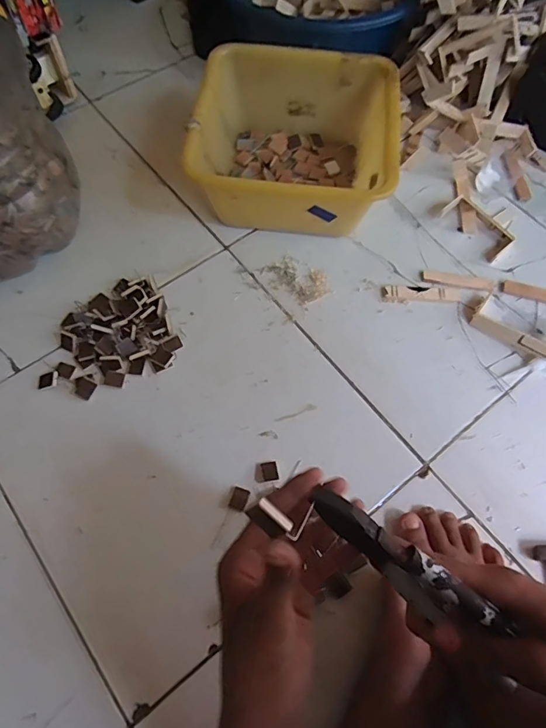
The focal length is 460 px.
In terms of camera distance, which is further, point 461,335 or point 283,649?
point 461,335

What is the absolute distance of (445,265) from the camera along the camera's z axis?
65.3cm

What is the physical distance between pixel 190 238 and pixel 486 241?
430 mm

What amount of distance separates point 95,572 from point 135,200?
509mm

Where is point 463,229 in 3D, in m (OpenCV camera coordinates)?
(0.280, -0.197, 0.677)

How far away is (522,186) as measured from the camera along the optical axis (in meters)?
0.708

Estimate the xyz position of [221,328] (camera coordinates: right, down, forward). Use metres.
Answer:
(-0.068, -0.047, 0.607)

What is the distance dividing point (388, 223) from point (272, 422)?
0.348 m

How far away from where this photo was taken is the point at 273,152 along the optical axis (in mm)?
724

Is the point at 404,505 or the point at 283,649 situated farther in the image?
the point at 404,505

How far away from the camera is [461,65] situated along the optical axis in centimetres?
68.8

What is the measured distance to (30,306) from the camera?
61.0 cm

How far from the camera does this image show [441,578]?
28.6 cm

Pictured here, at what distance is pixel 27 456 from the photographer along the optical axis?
0.527 metres

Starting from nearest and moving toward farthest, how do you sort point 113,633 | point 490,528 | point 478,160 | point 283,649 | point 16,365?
point 283,649 → point 113,633 → point 490,528 → point 16,365 → point 478,160

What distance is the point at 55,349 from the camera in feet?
1.923

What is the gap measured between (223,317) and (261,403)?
131 mm

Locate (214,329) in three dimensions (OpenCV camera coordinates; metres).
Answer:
(-0.076, -0.045, 0.605)

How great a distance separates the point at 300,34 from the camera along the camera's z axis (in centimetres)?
71.1

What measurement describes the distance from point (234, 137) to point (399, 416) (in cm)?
50.3

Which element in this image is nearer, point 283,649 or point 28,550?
point 283,649

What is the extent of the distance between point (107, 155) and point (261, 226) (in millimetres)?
284

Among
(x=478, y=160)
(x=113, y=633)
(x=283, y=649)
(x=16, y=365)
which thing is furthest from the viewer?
(x=478, y=160)
